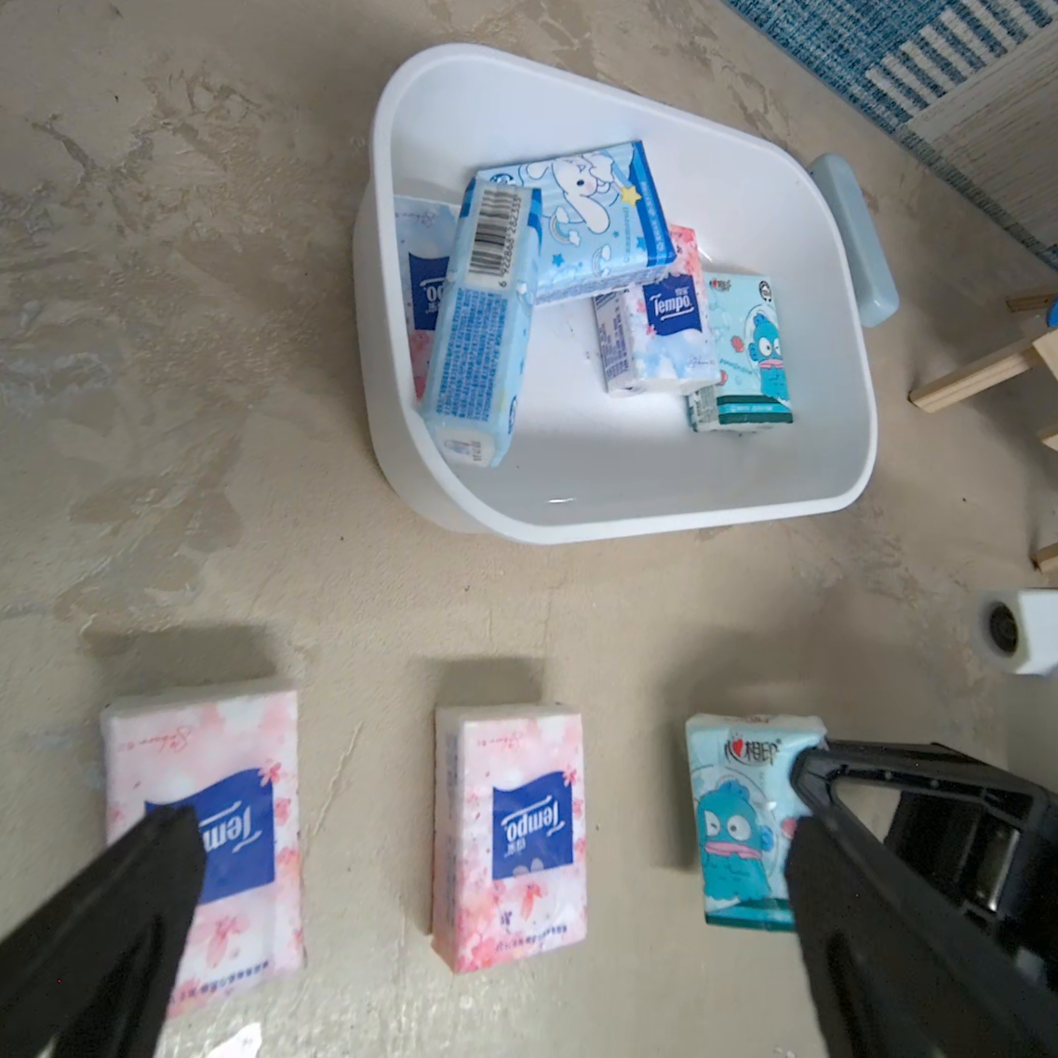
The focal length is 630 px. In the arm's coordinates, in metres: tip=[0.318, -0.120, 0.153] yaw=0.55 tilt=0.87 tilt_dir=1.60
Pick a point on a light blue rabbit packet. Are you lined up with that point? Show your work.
Light blue rabbit packet: pixel (588, 218)
Where the gripper would land, going straight down: (295, 738)
Error right in the image ≈ 0.092 m
Error up in the image ≈ 0.188 m
Image right, in the arm's axes = (cos(yaw), sin(yaw)) = (cos(0.55), sin(0.55)) = (0.853, 0.523)
Image up, in the arm's axes = (-sin(yaw), cos(yaw)) = (-0.523, 0.853)
Move = error right × image right + error up × image up = 0.092 × (0.853, 0.523) + 0.188 × (-0.523, 0.853) = (-0.020, 0.208) m
Target = tip + move = (0.318, -0.120) + (-0.020, 0.208) = (0.298, 0.088) m
Distance to move = √((-0.020)² + 0.208²) = 0.209 m
Lined up (within 0.02 m)? 0.209 ≥ 0.02, so no
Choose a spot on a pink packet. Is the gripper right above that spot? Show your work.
Pink packet: pixel (425, 269)
Where the gripper would land, going straight down: (295, 738)
Error right in the image ≈ 0.026 m
Error up in the image ≈ 0.152 m
Image right, in the arm's axes = (cos(yaw), sin(yaw)) = (cos(0.55), sin(0.55)) = (0.853, 0.523)
Image up, in the arm's axes = (-sin(yaw), cos(yaw)) = (-0.523, 0.853)
Move = error right × image right + error up × image up = 0.026 × (0.853, 0.523) + 0.152 × (-0.523, 0.853) = (-0.057, 0.143) m
Target = tip + move = (0.318, -0.120) + (-0.057, 0.143) = (0.261, 0.023) m
Distance to move = √((-0.057)² + 0.143²) = 0.154 m
Lined up (within 0.02 m)? 0.154 ≥ 0.02, so no
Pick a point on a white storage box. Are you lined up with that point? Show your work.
White storage box: pixel (611, 483)
Where the gripper would land, going straight down: (295, 738)
Error right in the image ≈ 0.132 m
Error up in the image ≈ 0.096 m
Image right, in the arm's axes = (cos(yaw), sin(yaw)) = (cos(0.55), sin(0.55)) = (0.853, 0.523)
Image up, in the arm's axes = (-sin(yaw), cos(yaw)) = (-0.523, 0.853)
Move = error right × image right + error up × image up = 0.132 × (0.853, 0.523) + 0.096 × (-0.523, 0.853) = (0.062, 0.151) m
Target = tip + move = (0.318, -0.120) + (0.062, 0.151) = (0.380, 0.031) m
Distance to move = √(0.062² + 0.151²) = 0.163 m
Lined up (within 0.02 m)? 0.163 ≥ 0.02, so no
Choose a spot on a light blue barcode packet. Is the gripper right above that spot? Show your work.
Light blue barcode packet: pixel (476, 329)
Where the gripper would land, going straight down: (295, 738)
Error right in the image ≈ 0.024 m
Error up in the image ≈ 0.111 m
Image right, in the arm's axes = (cos(yaw), sin(yaw)) = (cos(0.55), sin(0.55)) = (0.853, 0.523)
Image up, in the arm's axes = (-sin(yaw), cos(yaw)) = (-0.523, 0.853)
Move = error right × image right + error up × image up = 0.024 × (0.853, 0.523) + 0.111 × (-0.523, 0.853) = (-0.038, 0.107) m
Target = tip + move = (0.318, -0.120) + (-0.038, 0.107) = (0.280, -0.013) m
Distance to move = √((-0.038)² + 0.107²) = 0.114 m
Lined up (within 0.02 m)? 0.114 ≥ 0.02, so no
